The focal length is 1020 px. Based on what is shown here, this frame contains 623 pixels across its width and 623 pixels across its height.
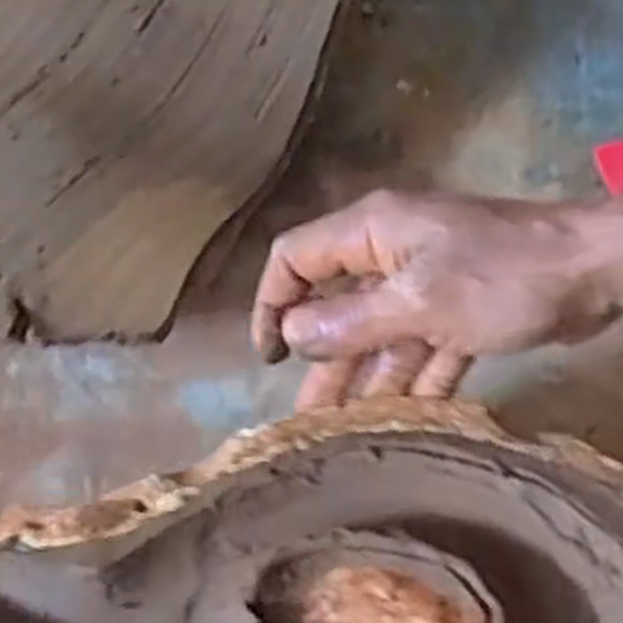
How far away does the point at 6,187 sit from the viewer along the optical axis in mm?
503

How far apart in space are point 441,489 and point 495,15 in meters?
0.365

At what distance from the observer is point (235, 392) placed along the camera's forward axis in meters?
0.510

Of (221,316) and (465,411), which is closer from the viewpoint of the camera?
(465,411)

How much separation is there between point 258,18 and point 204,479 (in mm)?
262

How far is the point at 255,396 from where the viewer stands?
20.02 inches

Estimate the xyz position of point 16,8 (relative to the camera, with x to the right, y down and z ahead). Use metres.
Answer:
(-0.164, -0.169, 0.566)

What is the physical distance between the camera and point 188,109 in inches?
21.07

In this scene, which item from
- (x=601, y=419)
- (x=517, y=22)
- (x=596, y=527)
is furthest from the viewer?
(x=517, y=22)

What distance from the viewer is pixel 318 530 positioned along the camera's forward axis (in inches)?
16.67

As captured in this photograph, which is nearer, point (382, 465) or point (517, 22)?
point (382, 465)

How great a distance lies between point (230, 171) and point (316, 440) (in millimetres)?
157

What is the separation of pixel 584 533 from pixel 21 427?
267mm

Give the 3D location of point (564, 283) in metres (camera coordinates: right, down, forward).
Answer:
(0.090, -0.010, 0.357)

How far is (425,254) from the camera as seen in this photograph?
0.366 metres

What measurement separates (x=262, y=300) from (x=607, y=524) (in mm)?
160

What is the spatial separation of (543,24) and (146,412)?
364mm

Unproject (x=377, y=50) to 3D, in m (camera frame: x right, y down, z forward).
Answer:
(0.042, -0.167, 0.637)

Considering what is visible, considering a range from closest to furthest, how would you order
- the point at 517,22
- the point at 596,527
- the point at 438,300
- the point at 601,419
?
the point at 438,300 → the point at 596,527 → the point at 601,419 → the point at 517,22

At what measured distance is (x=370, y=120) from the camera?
2.030ft

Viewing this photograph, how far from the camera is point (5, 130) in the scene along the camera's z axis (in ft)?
1.709

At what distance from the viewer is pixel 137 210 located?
0.494 metres

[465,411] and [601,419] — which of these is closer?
[465,411]
